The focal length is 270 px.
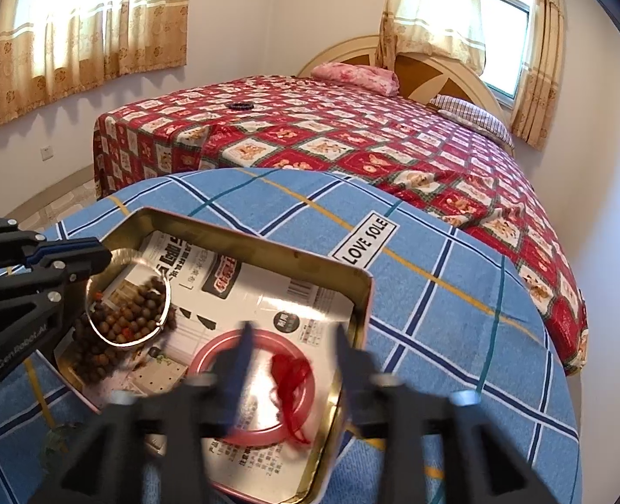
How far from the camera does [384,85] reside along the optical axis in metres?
1.531

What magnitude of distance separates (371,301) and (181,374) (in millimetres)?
129

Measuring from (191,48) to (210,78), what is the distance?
379mm

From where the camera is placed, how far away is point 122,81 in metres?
1.236

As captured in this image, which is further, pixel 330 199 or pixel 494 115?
pixel 494 115

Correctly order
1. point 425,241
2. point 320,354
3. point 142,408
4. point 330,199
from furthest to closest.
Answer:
1. point 330,199
2. point 425,241
3. point 320,354
4. point 142,408

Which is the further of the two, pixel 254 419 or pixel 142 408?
pixel 254 419

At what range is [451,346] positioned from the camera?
0.608 ft

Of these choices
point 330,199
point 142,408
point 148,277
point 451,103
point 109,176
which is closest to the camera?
point 142,408

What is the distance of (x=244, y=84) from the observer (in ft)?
3.908

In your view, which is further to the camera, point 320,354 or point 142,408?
point 320,354

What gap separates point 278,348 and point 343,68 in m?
2.011

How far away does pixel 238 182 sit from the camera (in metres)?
0.311

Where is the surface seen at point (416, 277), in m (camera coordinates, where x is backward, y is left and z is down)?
(-0.238, -0.101, 0.024)

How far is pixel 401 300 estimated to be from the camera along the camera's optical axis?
218mm

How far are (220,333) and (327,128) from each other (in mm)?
521

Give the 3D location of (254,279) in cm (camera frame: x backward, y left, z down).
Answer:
(-20.7, 4.4, 2.1)

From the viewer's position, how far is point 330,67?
1624mm

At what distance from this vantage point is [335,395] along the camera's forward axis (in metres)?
0.150

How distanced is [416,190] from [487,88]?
6.397 ft

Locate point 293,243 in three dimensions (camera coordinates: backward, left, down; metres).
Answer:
(-0.248, 0.015, -0.008)

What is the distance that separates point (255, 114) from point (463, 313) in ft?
2.181

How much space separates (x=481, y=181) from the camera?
52.9cm
